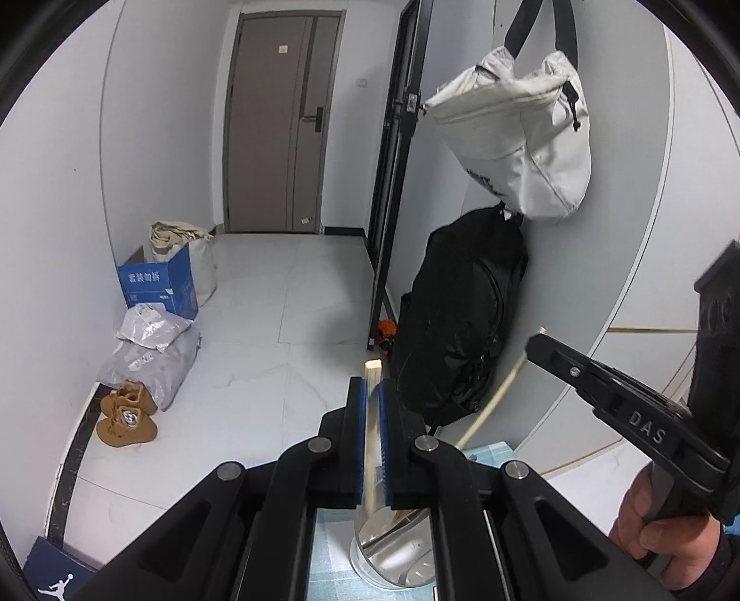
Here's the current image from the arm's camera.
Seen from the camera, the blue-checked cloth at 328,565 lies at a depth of 24.4 cm.
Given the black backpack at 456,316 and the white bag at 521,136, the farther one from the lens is the black backpack.
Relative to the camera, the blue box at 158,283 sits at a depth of 95.8 cm.
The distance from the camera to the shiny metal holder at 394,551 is 25.7 cm.
